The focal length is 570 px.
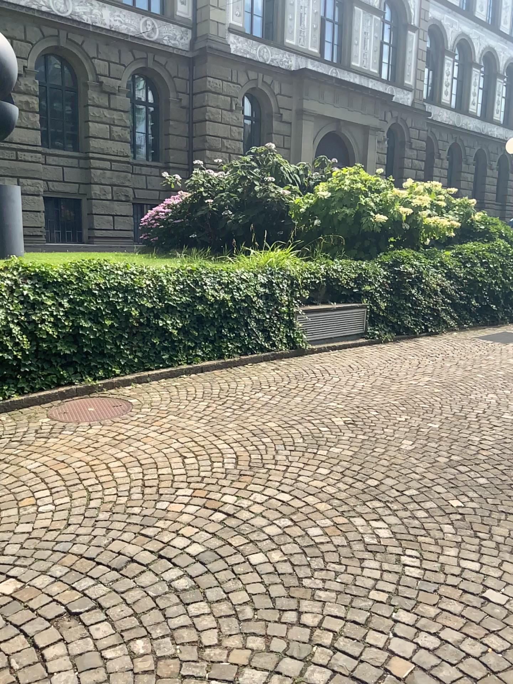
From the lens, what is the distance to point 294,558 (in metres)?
2.94

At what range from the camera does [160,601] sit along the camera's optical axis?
258 centimetres

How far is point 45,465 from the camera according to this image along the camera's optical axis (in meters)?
4.11

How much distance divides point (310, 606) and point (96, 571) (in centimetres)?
105

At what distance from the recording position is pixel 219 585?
8.85 ft

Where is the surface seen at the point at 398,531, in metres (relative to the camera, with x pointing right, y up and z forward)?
(0.81, -1.12, 3.24)

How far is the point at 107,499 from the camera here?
3531 millimetres

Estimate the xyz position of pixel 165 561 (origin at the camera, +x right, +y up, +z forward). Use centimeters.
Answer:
(-45, -114, 288)

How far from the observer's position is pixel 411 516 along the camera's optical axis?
3449 mm

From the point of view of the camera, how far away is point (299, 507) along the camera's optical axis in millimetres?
3523

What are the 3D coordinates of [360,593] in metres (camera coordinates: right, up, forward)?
(0.49, -1.20, 2.65)

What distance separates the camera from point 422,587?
2.71 m

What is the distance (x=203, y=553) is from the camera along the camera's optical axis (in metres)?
2.97

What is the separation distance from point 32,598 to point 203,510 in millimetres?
1096
